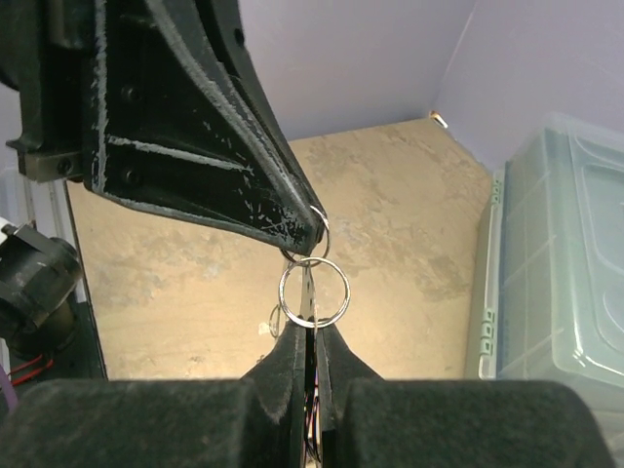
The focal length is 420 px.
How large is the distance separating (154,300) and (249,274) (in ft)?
0.407

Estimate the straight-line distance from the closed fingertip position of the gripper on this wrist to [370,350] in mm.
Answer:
402

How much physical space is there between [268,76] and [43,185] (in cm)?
38.3

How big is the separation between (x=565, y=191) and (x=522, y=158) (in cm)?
15.8

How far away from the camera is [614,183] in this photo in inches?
18.71

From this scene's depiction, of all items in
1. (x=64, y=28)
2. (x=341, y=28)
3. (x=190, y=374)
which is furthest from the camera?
(x=341, y=28)

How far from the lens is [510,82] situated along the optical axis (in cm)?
76.7

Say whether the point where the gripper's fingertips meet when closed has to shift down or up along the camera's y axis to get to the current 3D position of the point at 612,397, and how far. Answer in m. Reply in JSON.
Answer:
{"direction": "down", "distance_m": 0.085}

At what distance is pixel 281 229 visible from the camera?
0.492 feet

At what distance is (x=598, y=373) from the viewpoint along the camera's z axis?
311 mm

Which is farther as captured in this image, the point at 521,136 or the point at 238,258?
the point at 521,136

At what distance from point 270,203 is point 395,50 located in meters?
0.744

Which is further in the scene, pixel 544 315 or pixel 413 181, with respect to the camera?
pixel 413 181

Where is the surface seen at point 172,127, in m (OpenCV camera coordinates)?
(-0.050, -0.038, 0.151)

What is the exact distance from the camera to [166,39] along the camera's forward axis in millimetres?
137

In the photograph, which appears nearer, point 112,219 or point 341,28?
point 112,219

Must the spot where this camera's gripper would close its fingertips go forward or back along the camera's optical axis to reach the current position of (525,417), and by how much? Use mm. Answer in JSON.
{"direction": "back", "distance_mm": 114}

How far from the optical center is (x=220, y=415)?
0.132 feet

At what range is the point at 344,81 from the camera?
2.585ft

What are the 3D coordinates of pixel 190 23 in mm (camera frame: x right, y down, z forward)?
(-38, -66, 133)

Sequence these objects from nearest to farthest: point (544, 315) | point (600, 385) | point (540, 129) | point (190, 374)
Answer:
point (600, 385), point (544, 315), point (190, 374), point (540, 129)

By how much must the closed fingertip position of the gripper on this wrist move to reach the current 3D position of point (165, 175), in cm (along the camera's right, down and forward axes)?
(-5.4, -6.0, 1.2)

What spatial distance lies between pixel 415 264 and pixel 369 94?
1.270ft

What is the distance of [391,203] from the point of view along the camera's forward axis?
28.17 inches

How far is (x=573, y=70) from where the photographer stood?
2.176ft

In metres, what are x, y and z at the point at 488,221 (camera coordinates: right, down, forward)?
(0.253, -0.017, 0.599)

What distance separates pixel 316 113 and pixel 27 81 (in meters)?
0.706
